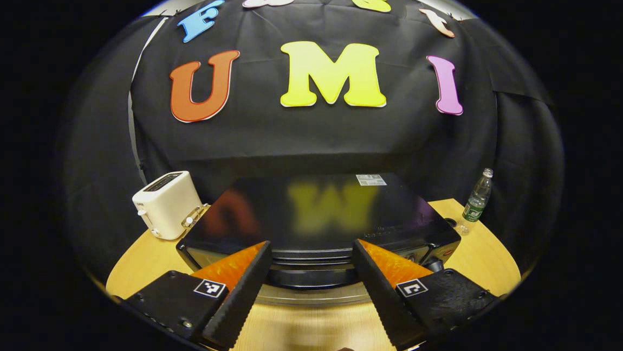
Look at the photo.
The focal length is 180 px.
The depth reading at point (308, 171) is 53.2 centimeters.
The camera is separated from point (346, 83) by 45.0 centimeters.
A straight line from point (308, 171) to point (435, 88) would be 58.7 centimeters long.
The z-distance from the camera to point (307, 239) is 15.2 centimeters.
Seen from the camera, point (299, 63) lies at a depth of 42.6 centimeters.
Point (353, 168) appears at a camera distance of 53.1 centimeters.
